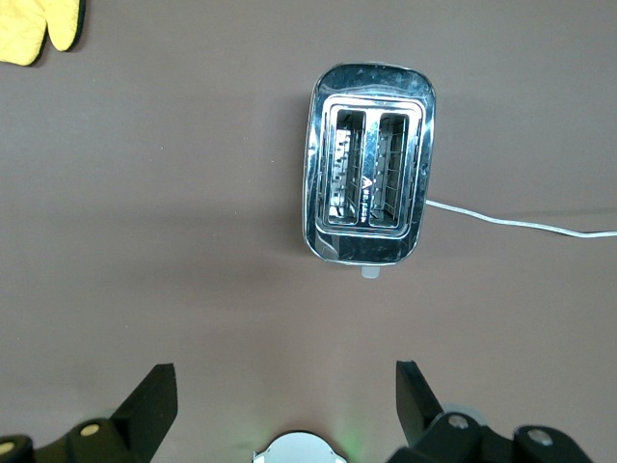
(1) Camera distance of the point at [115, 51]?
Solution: About 60.6 centimetres
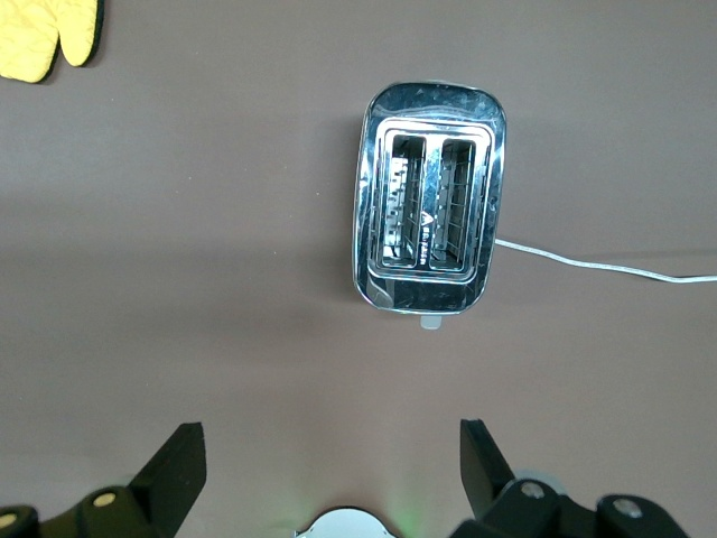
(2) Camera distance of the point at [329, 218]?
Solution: About 64.6 centimetres
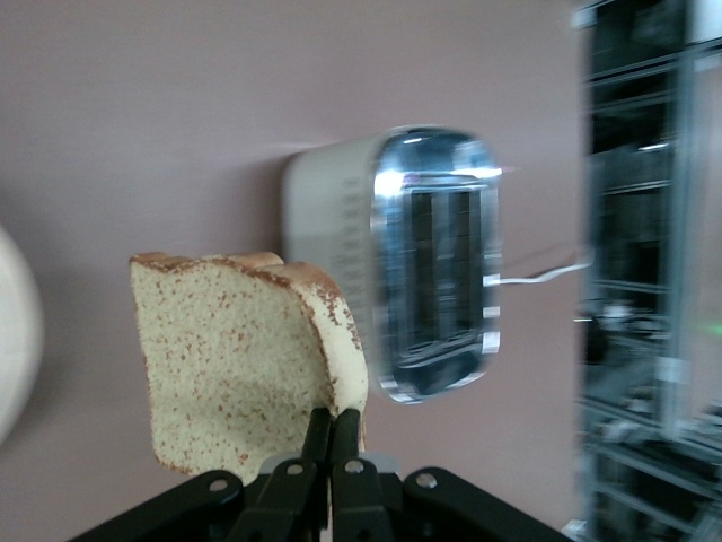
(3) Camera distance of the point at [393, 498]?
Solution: About 11.0 centimetres
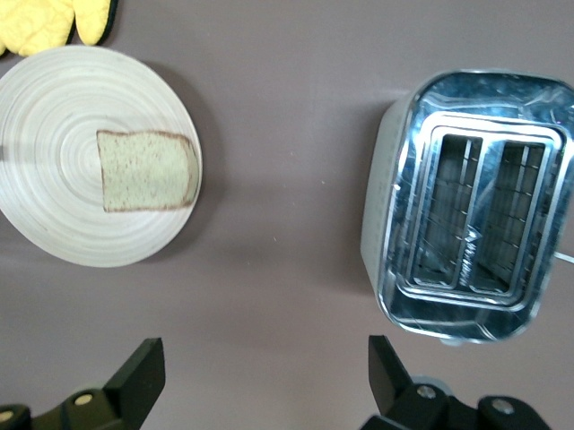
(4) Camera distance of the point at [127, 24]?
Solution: About 48.6 centimetres
